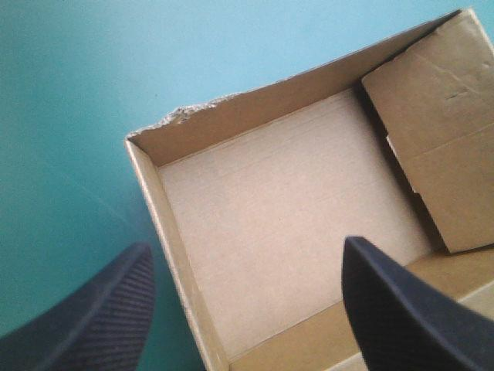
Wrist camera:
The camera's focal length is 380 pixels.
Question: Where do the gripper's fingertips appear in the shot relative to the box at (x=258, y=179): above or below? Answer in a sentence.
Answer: The gripper's fingertips appear below the box at (x=258, y=179) in the shot.

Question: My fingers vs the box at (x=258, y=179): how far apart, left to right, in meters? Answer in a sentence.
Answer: Lining my fingers up with the box at (x=258, y=179) takes a sideways move of 0.014 m to the right.

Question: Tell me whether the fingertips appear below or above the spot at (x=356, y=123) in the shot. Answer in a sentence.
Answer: In the shot, the fingertips are below the spot at (x=356, y=123).

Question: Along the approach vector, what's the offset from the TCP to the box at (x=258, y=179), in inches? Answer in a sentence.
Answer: Along where the gripper points, the separation between its tips and the box at (x=258, y=179) is 9.1 in.

